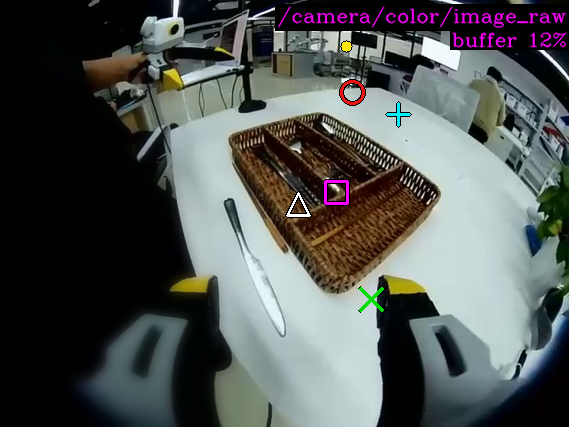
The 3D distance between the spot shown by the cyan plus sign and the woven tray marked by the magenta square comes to 0.665 m.
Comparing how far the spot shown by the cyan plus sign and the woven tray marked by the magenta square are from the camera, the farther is the spot shown by the cyan plus sign.
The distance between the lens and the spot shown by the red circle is 0.818 m.
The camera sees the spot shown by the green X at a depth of 0.189 m.
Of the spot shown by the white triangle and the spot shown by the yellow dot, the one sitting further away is the spot shown by the yellow dot.
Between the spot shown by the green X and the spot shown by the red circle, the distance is 0.937 m.
